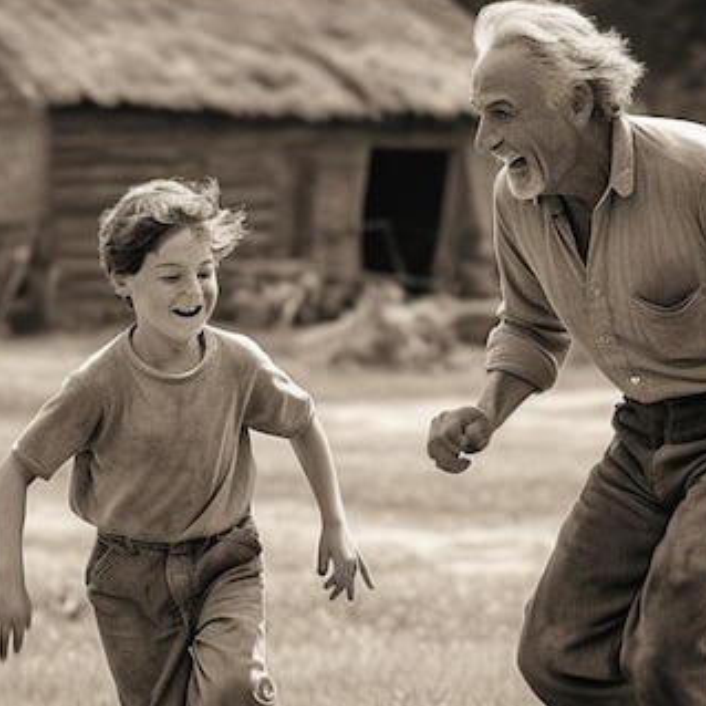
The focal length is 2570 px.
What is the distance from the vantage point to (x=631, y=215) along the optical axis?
553cm

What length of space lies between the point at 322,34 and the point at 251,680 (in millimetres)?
29289

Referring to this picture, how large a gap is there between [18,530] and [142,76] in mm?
26172

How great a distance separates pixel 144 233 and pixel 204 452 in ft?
1.68

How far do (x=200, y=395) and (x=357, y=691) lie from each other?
128 inches

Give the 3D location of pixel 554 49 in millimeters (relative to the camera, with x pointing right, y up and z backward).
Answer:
(425, 640, -5443)

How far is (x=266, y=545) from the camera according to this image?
12949 millimetres

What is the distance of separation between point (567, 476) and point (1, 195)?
17.3 metres

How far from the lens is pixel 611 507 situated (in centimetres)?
578

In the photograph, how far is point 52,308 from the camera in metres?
30.6

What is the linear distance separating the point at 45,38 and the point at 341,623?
21797 millimetres

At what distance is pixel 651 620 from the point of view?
555 cm

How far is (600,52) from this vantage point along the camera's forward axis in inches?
217

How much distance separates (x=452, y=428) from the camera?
18.7 feet

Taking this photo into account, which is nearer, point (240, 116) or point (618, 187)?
point (618, 187)

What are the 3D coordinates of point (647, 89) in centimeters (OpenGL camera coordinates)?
(564, 504, -4931)

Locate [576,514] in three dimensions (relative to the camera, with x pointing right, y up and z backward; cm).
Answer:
(51, -37, -585)

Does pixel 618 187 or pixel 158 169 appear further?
pixel 158 169

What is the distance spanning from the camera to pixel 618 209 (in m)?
5.54

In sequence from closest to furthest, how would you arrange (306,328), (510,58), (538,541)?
(510,58) → (538,541) → (306,328)

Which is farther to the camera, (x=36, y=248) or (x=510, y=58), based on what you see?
(x=36, y=248)

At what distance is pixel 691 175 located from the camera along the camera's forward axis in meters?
5.47

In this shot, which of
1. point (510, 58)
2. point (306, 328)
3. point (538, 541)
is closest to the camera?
point (510, 58)
